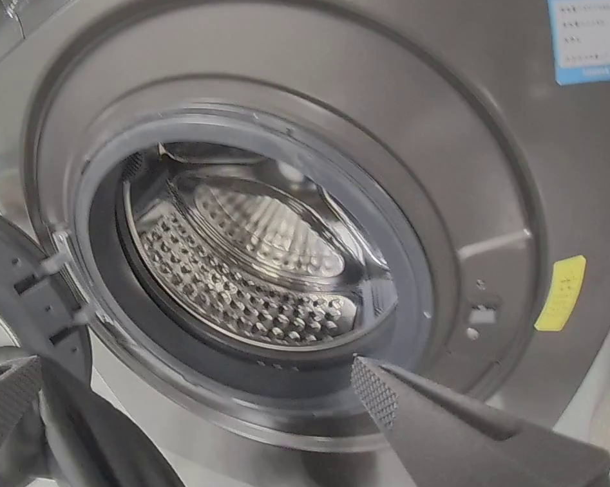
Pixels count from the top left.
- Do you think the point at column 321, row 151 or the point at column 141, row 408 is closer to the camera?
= point at column 321, row 151
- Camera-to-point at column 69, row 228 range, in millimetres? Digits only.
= 282
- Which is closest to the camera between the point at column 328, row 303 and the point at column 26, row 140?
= point at column 26, row 140
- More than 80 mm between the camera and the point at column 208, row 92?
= Yes
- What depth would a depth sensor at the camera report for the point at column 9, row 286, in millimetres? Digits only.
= 253
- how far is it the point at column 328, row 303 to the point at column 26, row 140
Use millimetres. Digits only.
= 534
